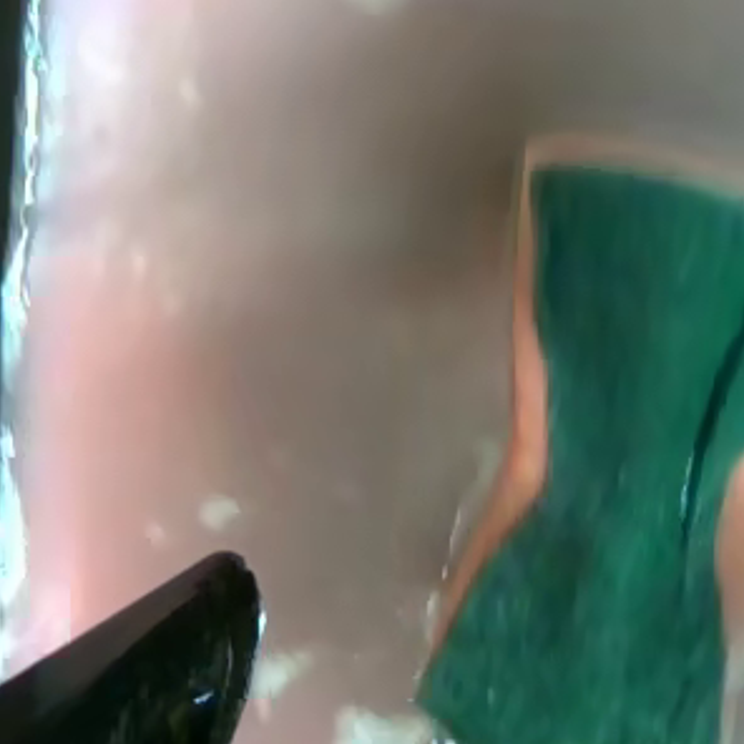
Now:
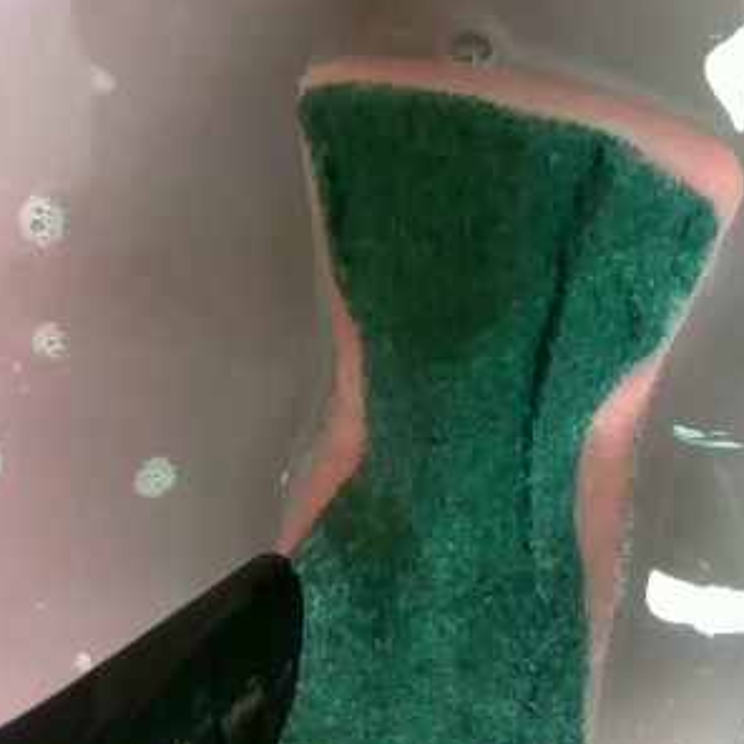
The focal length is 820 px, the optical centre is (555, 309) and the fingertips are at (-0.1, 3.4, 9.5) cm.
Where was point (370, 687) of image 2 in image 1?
[542, 694]
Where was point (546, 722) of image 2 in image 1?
[689, 740]
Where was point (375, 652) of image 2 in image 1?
[549, 660]
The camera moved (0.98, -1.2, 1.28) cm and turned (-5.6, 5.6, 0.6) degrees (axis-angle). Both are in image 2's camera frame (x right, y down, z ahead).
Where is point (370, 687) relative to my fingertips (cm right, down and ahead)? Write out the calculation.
Match in image 1: (542, 694)
Lens distortion: small
Without the rotation = (542, 694) rotated by (5.6, -5.6, -0.6) degrees = (467, 603)
Disparity in x = 467 - 370 = 97 px
Pixels from centre = 467 - 555 = -88 px
Depth = (focal length * move right - pixels from centre * move ahead) / disparity = (820 * 0.98 - (-88) * 1.28) / 97 = (803.6 - (-112.64)) / 97 = 916.24 / 97 = 9.4 cm
Right of the camera = (x - centre x) * depth / focal length = (370 - 555) * 9.4 / 820 = -2.1 cm
Down from the camera = (y - centre y) * depth / focal length = (687 - 309) * 9.4 / 820 = 4.3 cm
From the fingertips = (right, down, depth) - fingertips = (-2.1, 4.3, 9.4) - (-0.1, 3.4, 9.5) = (-2.0, 0.9, -0.1) cm
Is that point where the fingertips would close? maybe
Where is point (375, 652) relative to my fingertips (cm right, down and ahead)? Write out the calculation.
Match in image 1: (549, 660)
Lens distortion: small
Without the rotation = (549, 660) rotated by (5.6, -5.6, -0.6) degrees = (473, 571)
Disparity in x = 473 - 375 = 98 px
Pixels from centre = 473 - 555 = -82 px
Depth = (focal length * move right - pixels from centre * move ahead) / disparity = (820 * 0.98 - (-82) * 1.28) / 98 = (803.6 - (-104.96)) / 98 = 908.56 / 98 = 9.3 cm
Right of the camera = (x - centre x) * depth / focal length = (375 - 555) * 9.3 / 820 = -2.0 cm
Down from the camera = (y - centre y) * depth / focal length = (652 - 309) * 9.3 / 820 = 3.9 cm
From the fingertips = (right, down, depth) - fingertips = (-2.0, 3.9, 9.3) - (-0.1, 3.4, 9.5) = (-1.9, 0.5, -0.2) cm
Is that point where the fingertips would close? yes
